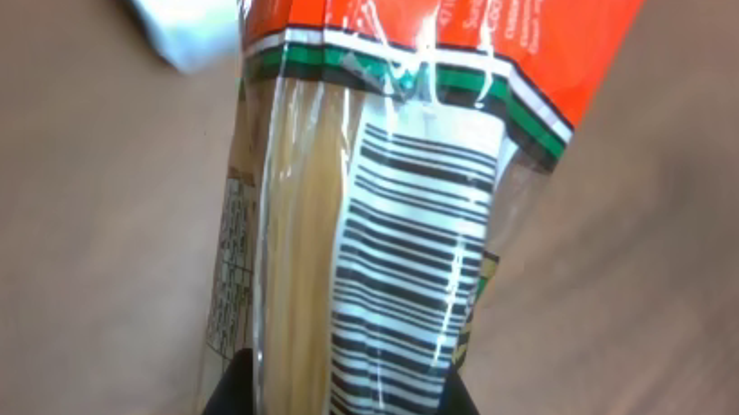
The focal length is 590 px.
Q: What's the camera's distance to pixel (29,100)?
A: 416 millimeters
Q: For pixel (261,273) and pixel (620,368), whose distance to the camera is larger?
A: pixel (620,368)
Q: Estimate the depth separation of pixel (600,336) relative to pixel (289,329).
A: 380 millimeters
